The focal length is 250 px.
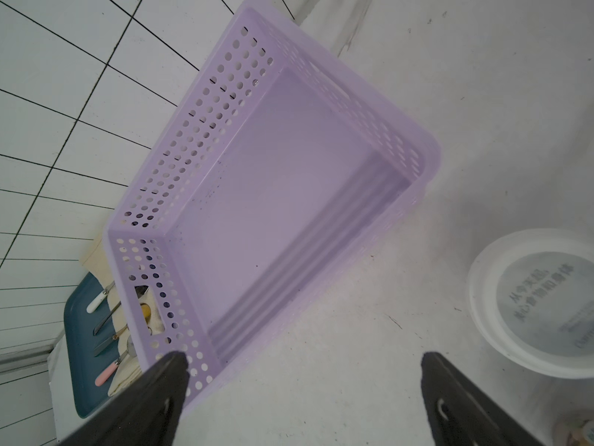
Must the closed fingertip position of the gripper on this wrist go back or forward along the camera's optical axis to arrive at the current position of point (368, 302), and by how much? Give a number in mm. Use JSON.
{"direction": "forward", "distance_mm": 145}

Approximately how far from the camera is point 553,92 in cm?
18.8

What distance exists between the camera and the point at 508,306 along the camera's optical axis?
0.452 feet

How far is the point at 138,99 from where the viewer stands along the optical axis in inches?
13.19

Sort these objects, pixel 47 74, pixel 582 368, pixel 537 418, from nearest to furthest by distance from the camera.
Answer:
pixel 582 368 < pixel 537 418 < pixel 47 74

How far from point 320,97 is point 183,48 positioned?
0.183m

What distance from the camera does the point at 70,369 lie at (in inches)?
20.10

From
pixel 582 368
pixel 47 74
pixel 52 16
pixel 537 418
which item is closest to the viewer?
pixel 582 368

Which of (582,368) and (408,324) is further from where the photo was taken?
(408,324)

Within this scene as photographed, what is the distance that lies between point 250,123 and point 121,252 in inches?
9.56

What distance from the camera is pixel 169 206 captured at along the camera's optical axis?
15.42 inches

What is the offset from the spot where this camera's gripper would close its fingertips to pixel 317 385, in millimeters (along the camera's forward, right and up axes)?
(160, 19, -105)

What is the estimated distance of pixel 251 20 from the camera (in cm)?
28.4

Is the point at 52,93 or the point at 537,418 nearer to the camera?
the point at 537,418

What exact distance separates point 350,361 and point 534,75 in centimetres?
27.7

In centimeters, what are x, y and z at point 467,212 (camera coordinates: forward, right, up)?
(20.8, 14.5, 0.8)

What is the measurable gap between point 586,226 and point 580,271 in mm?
81

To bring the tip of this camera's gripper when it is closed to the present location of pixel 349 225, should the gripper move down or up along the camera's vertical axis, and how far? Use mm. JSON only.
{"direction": "up", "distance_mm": 48}

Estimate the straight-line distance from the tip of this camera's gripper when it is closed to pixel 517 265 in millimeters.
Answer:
129

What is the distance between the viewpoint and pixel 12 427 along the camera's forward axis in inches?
19.34

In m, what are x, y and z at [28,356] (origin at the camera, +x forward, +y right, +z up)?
(0.557, -0.584, -0.271)

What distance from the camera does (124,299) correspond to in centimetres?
30.6

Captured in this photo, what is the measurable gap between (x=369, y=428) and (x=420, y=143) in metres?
0.233

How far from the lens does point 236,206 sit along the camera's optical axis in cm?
34.0

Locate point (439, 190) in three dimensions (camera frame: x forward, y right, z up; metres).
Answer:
(0.220, 0.128, 0.027)

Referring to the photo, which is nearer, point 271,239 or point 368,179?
point 368,179

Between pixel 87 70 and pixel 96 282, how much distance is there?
0.394 m
